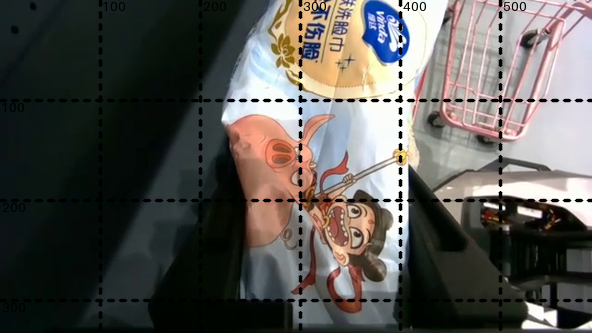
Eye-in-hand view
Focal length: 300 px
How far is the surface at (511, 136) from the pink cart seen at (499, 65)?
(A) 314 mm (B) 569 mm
(A) 314 mm
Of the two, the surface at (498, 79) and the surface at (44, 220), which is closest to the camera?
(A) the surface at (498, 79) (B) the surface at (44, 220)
(B) the surface at (44, 220)
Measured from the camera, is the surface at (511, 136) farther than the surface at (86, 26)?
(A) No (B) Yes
(B) Yes
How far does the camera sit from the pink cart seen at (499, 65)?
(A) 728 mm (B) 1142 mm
(B) 1142 mm
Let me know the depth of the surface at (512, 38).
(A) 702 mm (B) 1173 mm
(B) 1173 mm
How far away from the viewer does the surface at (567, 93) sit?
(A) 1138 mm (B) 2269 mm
(A) 1138 mm
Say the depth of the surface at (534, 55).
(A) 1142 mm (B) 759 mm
(A) 1142 mm
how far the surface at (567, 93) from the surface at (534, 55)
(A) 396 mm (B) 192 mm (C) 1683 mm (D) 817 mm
(B) 192 mm
